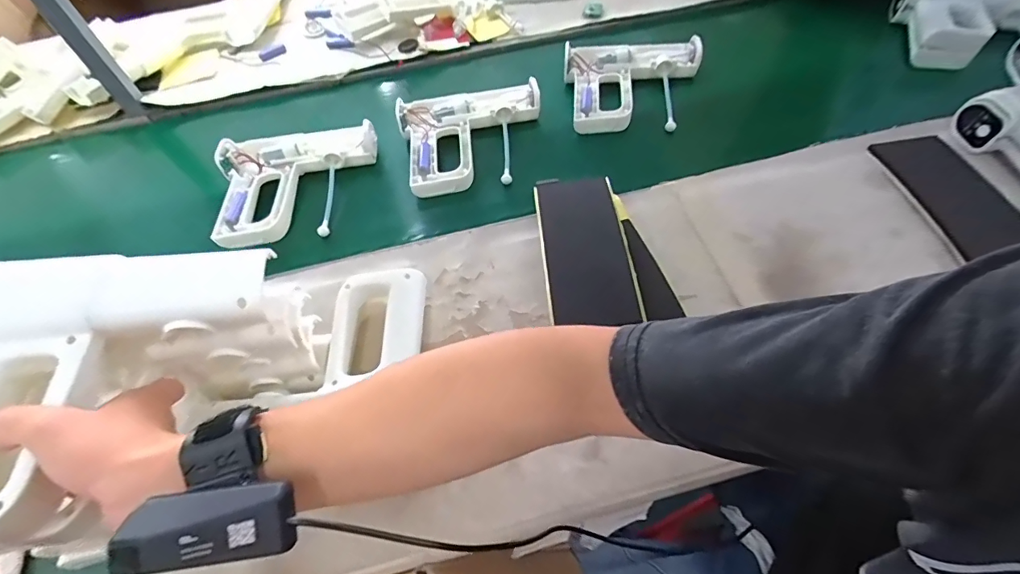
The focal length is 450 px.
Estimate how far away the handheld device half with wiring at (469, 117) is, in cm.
65.5
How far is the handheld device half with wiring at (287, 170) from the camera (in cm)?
63.1
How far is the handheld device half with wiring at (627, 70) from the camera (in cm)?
69.7
